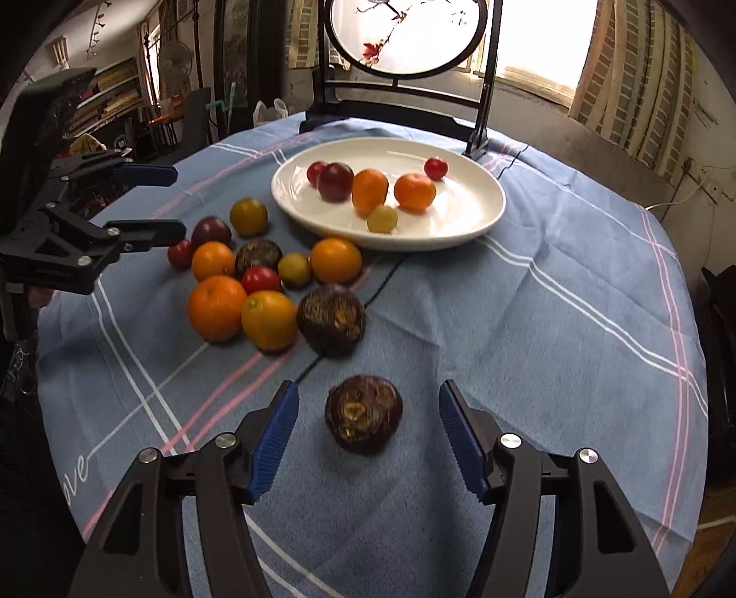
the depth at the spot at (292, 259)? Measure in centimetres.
20.5 centimetres.
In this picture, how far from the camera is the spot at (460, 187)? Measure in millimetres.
315 millimetres.
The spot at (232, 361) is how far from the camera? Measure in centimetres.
17.2 centimetres.
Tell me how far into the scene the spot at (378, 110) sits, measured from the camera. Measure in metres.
0.446 metres.
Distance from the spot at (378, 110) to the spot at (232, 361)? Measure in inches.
20.3 inches.
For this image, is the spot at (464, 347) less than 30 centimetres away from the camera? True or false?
True.
